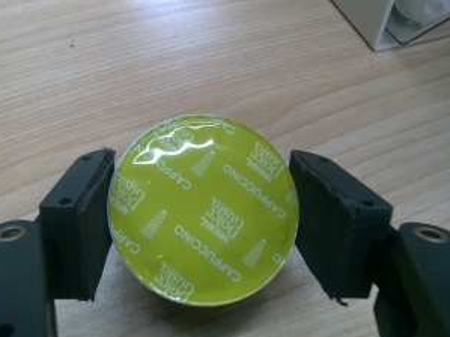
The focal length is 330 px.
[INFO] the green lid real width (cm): 4.8
